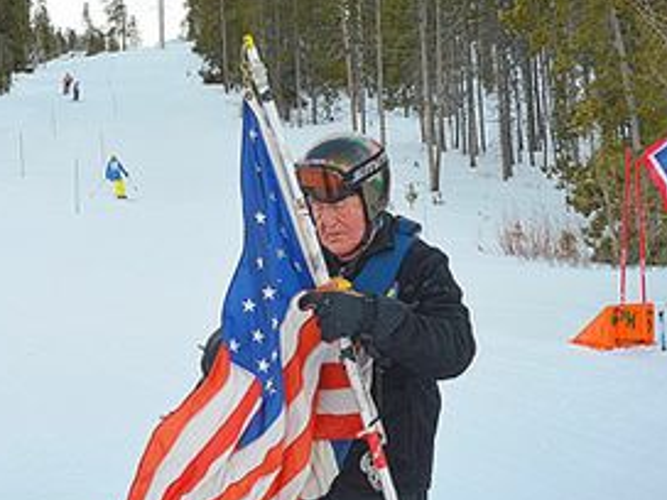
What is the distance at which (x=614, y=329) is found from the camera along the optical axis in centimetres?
1152

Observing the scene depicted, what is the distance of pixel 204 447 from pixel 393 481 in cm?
66

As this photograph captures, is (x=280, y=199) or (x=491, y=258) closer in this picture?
(x=280, y=199)

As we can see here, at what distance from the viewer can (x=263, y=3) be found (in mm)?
57811

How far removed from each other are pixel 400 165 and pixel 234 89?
23273mm

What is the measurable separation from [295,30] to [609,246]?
35.6m

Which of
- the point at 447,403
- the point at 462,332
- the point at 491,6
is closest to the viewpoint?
the point at 462,332

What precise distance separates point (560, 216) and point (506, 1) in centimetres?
1461

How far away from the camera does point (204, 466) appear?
10.5 feet

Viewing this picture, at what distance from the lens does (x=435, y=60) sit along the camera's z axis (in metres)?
42.3

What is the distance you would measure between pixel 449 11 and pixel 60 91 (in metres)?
34.9

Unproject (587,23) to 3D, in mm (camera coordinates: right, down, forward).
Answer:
(5749, -5240, 22659)

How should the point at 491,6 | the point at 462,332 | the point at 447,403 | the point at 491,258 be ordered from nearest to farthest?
the point at 462,332 < the point at 447,403 < the point at 491,258 < the point at 491,6

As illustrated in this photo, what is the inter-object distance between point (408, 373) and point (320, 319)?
50 cm

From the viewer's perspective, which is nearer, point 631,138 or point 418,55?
point 631,138

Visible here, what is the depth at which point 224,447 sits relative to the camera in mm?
3191

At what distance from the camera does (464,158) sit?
4697cm

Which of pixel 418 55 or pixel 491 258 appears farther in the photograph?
pixel 418 55

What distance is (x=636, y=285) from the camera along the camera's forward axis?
17.2 metres

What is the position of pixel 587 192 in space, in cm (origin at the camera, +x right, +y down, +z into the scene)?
(600, -138, 2360)

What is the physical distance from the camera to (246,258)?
3.39 meters

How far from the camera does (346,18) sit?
4414 cm

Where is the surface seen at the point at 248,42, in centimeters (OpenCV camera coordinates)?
(-31, -74, 331)
